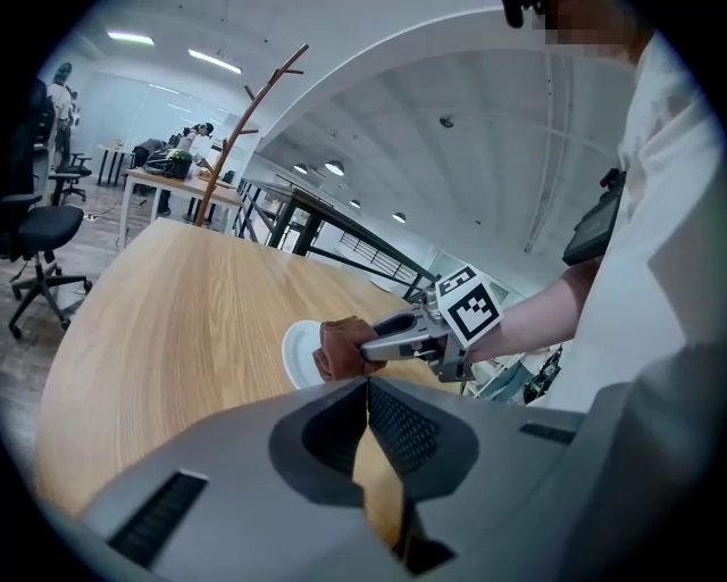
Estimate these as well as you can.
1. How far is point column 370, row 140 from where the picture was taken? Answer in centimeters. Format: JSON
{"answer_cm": 345.8}
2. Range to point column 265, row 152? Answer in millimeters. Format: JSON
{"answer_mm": 4702}
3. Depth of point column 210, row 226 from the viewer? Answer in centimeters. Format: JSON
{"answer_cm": 225.4}
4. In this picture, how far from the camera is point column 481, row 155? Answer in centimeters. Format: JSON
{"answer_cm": 240.5}
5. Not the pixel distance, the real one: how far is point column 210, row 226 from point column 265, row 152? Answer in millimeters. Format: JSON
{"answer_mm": 4710}
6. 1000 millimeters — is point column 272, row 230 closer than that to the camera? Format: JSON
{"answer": true}
